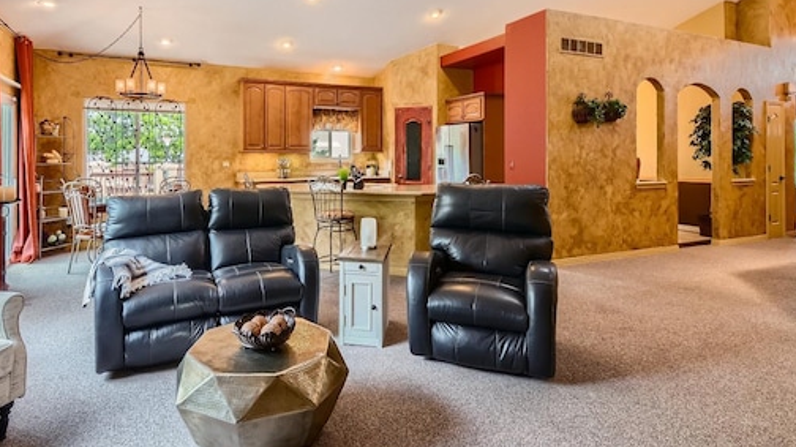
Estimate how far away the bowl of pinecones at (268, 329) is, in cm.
205.1
